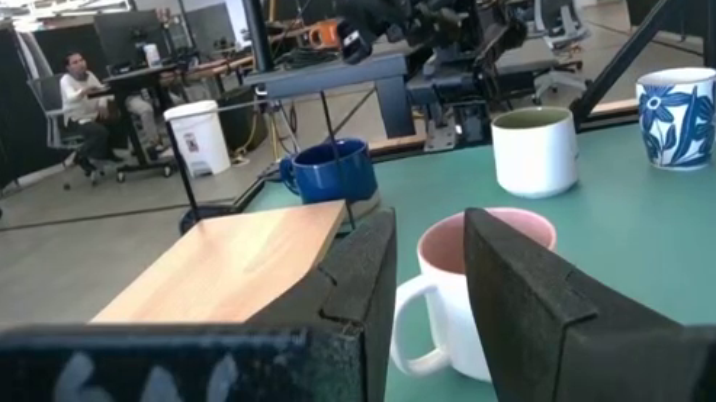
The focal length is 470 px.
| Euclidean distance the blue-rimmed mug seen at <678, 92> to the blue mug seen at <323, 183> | 42.5 cm |
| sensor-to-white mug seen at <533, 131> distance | 53.8 cm |
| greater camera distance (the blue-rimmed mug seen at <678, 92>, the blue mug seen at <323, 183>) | The blue mug |
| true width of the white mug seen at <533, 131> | 9.6 cm |
